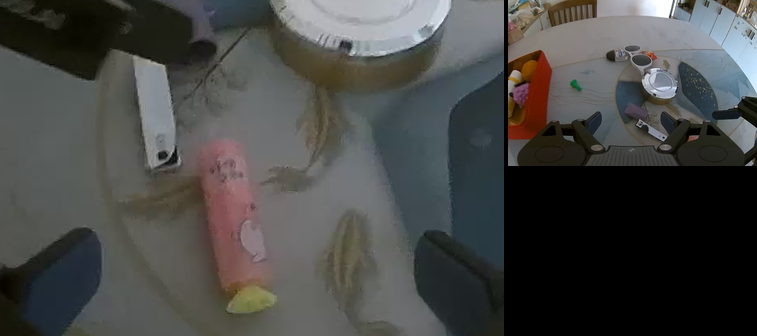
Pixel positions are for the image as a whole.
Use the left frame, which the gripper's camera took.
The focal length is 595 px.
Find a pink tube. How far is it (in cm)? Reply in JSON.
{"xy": [236, 224], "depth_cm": 18.9}
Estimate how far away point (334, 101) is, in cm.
23.1
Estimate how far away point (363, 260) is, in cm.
19.0
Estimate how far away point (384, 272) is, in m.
0.187
